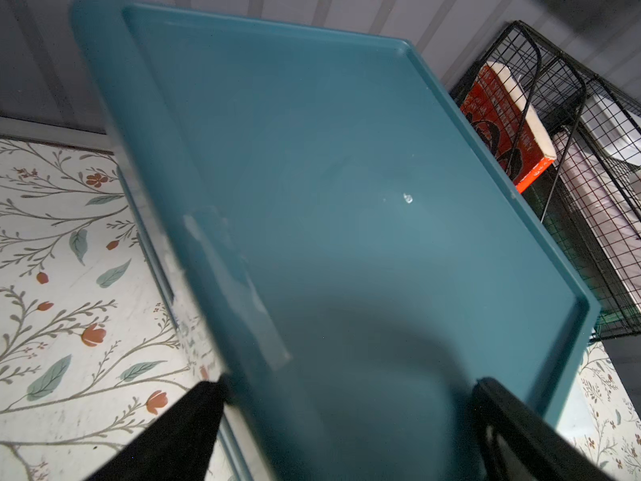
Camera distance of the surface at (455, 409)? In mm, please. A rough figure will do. 90 mm
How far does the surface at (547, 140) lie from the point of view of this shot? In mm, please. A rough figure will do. 235 mm
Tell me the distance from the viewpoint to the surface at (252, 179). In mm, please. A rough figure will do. 98 mm
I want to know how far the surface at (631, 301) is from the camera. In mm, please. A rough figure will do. 313 mm
